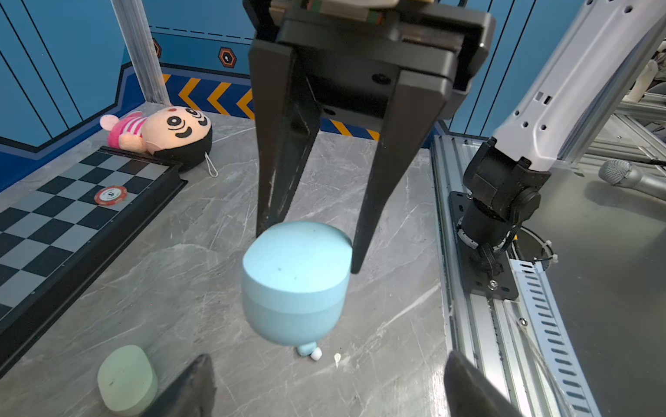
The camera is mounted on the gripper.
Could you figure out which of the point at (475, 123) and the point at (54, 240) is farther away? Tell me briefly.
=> The point at (475, 123), by depth.
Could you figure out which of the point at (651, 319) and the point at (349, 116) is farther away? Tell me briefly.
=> The point at (651, 319), by depth.
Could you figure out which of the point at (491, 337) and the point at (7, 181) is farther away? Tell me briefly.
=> The point at (7, 181), by depth.
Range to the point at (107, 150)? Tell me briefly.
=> Depth: 19.7 in.
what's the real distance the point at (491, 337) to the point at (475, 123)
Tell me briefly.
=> Just about 18.4 in.
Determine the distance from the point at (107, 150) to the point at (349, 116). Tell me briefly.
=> approx 20.8 in
